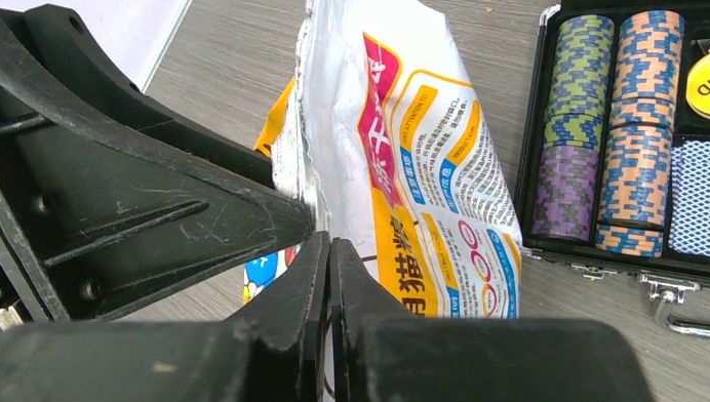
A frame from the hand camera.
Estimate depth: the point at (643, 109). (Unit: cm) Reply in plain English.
From the lens, the point at (643, 109) is about 31.4 cm away.

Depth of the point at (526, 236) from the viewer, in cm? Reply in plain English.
The distance from the camera to the point at (526, 236) is 33.8 cm.

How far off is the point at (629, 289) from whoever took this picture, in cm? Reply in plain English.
The point at (629, 289) appears at a camera distance of 33.4 cm.

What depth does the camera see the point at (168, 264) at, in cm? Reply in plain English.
The range from the camera to the point at (168, 264) is 14.4 cm.

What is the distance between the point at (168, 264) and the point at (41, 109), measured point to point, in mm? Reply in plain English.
The point at (168, 264) and the point at (41, 109) are 59 mm apart.

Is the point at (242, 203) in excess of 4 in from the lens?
yes

